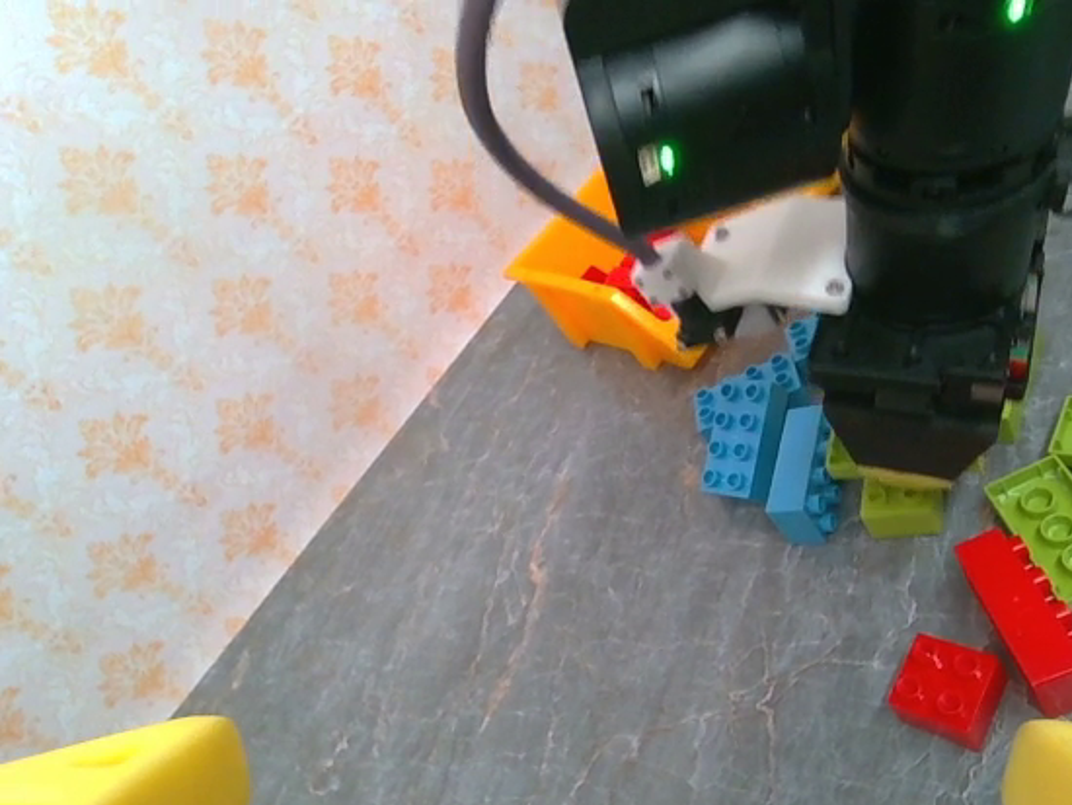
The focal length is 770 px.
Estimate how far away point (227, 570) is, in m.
0.648
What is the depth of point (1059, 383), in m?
0.356
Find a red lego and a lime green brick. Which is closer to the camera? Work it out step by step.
Red lego: pixel (946, 692), depth ≈ 28.0 cm
Lime green brick: pixel (1045, 507), depth ≈ 31.6 cm
Depths: 28.0 < 31.6
Answer: red lego
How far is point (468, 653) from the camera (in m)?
0.467
